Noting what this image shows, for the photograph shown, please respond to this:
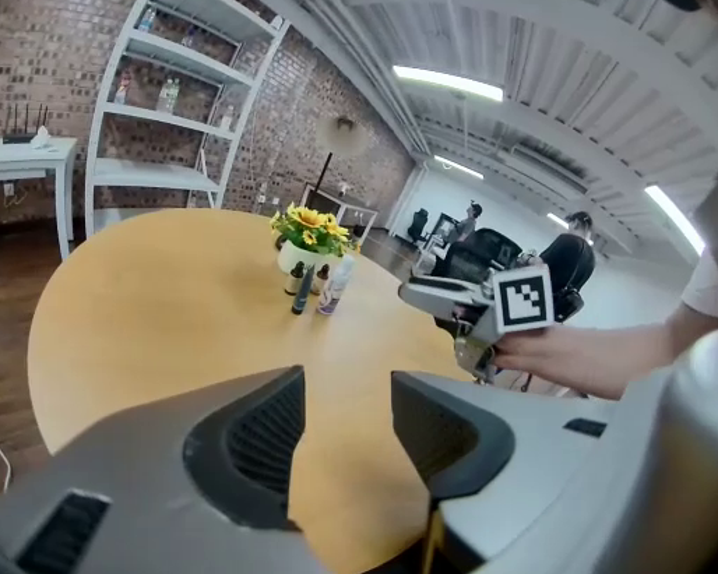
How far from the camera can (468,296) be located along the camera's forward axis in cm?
25.6

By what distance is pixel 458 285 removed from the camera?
1.027 feet

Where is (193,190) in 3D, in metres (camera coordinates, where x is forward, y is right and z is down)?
(1.601, -1.654, -0.936)

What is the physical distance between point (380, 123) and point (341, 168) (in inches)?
51.60

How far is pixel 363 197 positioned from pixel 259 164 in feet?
9.478

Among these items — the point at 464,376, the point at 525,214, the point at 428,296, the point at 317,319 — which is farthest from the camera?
the point at 525,214

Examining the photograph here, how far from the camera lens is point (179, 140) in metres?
1.216

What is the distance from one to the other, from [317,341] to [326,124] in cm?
53.4

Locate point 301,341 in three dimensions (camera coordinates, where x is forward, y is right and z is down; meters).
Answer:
(0.371, -0.104, 0.101)

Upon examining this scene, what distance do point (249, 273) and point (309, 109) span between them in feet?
9.189

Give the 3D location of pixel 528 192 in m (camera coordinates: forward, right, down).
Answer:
(4.158, 4.279, -2.229)

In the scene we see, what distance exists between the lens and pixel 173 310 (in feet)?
0.887

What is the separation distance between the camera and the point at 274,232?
717 mm

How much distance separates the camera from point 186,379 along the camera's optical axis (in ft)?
0.692

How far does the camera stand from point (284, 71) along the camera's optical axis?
4.948 feet

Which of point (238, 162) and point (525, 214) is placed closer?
point (238, 162)

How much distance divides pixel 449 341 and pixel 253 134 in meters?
2.593

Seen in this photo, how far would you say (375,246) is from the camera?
4352 millimetres

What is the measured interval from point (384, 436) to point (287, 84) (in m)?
2.952

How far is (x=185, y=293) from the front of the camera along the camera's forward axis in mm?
307

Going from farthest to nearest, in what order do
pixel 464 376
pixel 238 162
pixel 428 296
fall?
pixel 238 162, pixel 464 376, pixel 428 296

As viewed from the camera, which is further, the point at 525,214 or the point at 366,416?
the point at 525,214

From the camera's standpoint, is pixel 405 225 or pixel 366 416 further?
pixel 405 225
